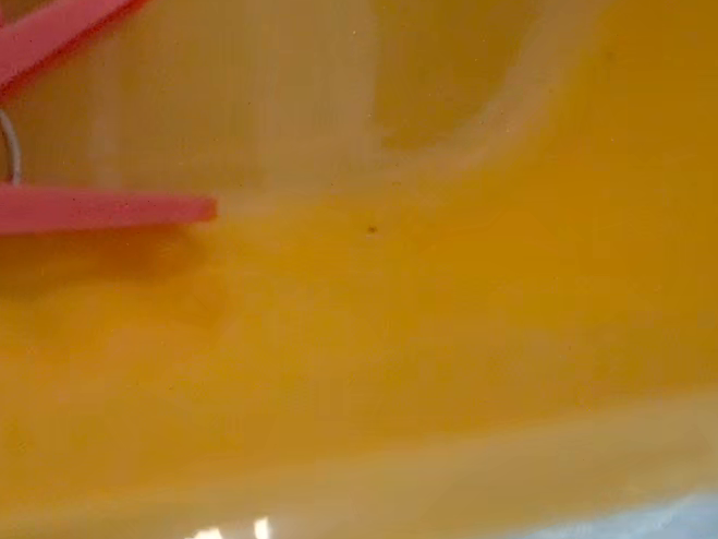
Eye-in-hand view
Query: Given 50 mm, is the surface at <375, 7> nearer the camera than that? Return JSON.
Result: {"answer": false}
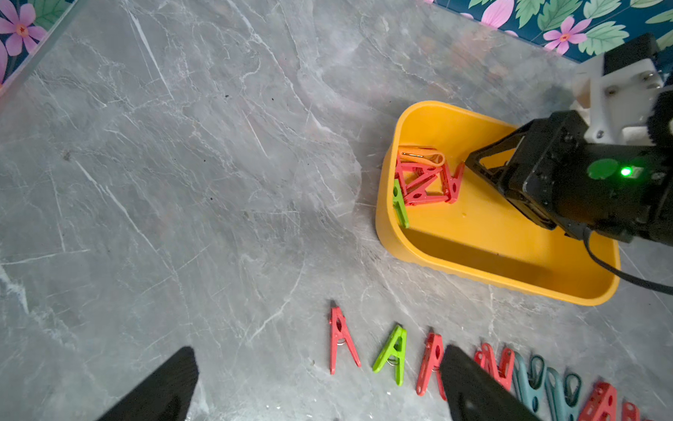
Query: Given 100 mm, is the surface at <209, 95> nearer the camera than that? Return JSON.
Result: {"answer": false}
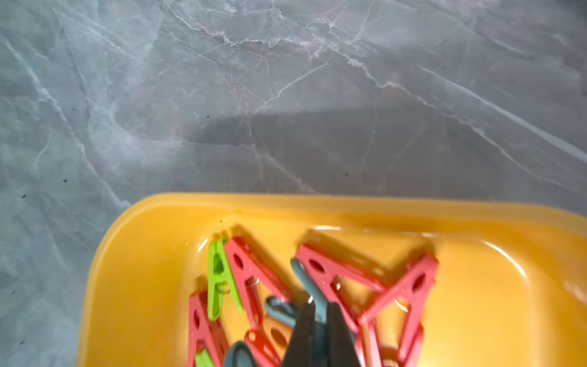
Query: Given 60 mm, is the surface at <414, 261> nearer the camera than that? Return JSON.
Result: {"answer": false}
